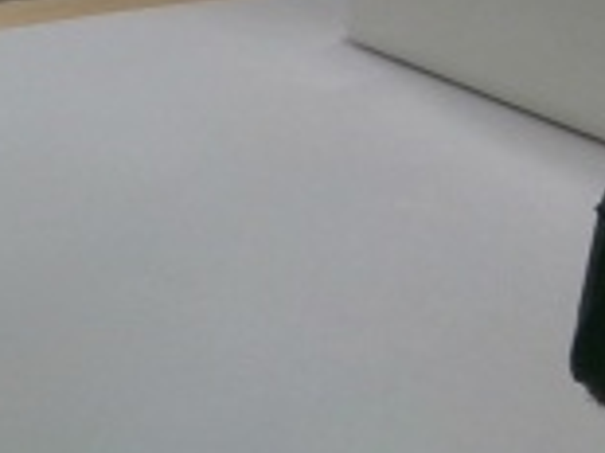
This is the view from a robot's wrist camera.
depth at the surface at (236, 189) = 339 millimeters
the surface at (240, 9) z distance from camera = 524 millimeters
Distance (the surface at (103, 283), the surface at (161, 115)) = 132 millimeters
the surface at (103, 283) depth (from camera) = 270 millimeters
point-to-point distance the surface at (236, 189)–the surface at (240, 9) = 221 millimeters
